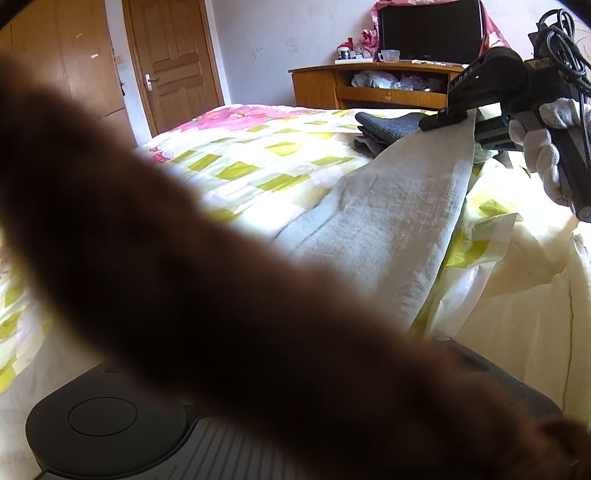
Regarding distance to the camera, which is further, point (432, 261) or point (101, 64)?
point (101, 64)

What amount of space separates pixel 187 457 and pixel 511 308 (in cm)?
17.4

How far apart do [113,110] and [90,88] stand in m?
0.293

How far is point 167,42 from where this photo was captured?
200.9 centimetres

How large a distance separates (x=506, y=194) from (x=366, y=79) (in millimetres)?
1244

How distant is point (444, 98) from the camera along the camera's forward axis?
2.989 feet

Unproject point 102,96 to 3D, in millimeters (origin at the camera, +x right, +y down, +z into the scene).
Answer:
(-1511, -1240, 1488)

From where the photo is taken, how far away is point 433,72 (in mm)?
916

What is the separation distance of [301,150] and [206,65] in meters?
2.930

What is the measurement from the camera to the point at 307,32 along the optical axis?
165.2 cm

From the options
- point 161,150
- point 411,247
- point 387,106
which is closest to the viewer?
point 411,247

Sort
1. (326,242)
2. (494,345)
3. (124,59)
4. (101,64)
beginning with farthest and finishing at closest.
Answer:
(124,59)
(101,64)
(326,242)
(494,345)

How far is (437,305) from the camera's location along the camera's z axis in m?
0.168

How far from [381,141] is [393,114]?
0.319m

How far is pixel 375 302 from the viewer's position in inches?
6.58

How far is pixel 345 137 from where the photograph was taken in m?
0.512

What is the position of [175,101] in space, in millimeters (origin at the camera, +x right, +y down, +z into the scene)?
(-1277, -1622, 2394)

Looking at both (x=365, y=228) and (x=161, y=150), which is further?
(x=161, y=150)

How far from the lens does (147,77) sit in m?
2.053

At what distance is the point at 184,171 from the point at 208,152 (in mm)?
83

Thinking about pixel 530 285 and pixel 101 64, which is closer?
pixel 530 285

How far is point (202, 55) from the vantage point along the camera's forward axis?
7.719 ft

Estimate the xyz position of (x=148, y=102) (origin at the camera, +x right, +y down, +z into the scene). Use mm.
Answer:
(-1497, -1540, 2190)
